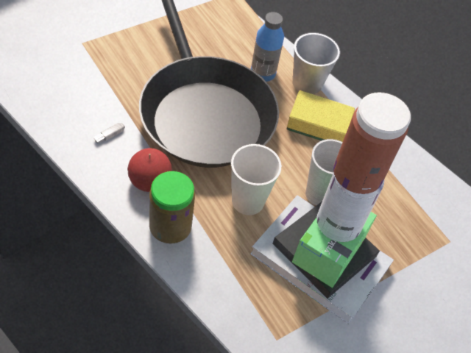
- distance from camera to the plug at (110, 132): 1.17 m
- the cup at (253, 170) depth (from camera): 1.11 m
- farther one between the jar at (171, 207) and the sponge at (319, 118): The sponge
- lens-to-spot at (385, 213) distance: 1.15 m
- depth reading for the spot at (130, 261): 2.06 m
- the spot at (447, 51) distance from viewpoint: 2.73 m
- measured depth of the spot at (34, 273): 2.00 m
